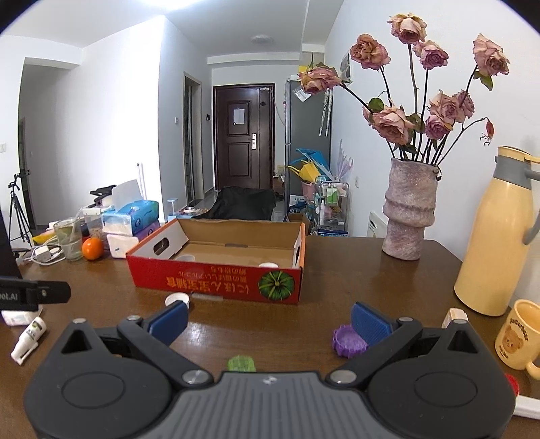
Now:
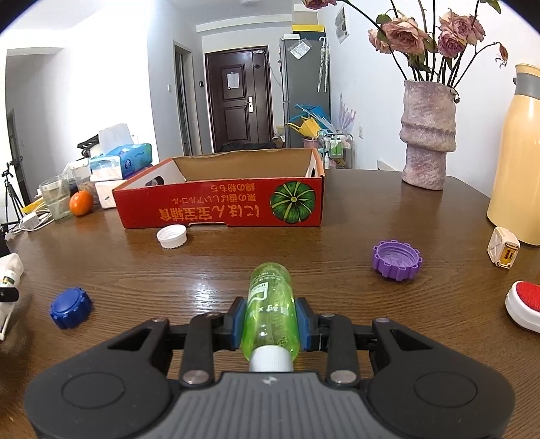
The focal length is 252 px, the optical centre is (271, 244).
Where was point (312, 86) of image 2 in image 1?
[314, 130]
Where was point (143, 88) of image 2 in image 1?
[152, 119]
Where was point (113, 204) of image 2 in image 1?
[123, 257]
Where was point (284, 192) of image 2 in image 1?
[269, 278]
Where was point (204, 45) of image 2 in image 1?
[213, 78]
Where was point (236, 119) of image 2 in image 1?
[239, 155]
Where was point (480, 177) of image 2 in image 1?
[458, 243]
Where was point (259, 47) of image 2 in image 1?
[266, 84]
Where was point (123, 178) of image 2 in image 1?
[133, 235]
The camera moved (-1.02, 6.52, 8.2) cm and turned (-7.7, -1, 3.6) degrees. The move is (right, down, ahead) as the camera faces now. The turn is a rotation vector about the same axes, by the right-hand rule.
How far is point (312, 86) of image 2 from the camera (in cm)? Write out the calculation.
Same point in image 1: (314, 130)
Lens distortion: too large to triangulate
Depth by eye ≈ 249.9 cm
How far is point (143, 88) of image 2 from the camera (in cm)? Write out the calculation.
Same point in image 1: (152, 119)
Lens distortion: too large to triangulate
Depth by eye ≈ 208.6 cm
